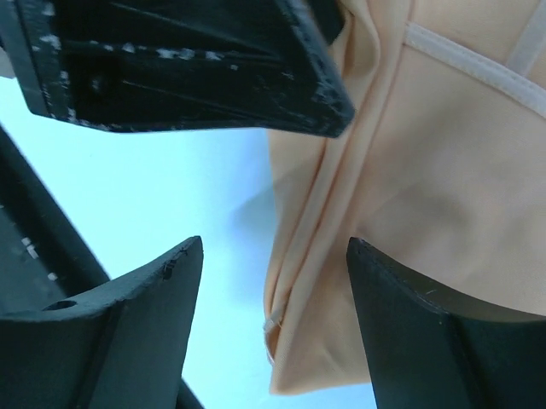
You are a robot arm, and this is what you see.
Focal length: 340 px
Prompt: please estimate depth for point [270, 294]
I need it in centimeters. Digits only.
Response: 15.6

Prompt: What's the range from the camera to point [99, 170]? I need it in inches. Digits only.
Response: 7.8

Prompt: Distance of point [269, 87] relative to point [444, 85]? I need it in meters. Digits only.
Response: 0.083

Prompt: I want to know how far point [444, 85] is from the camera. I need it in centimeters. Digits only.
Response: 13.4

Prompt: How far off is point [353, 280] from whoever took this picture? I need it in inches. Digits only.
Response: 5.4

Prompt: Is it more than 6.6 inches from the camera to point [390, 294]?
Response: No

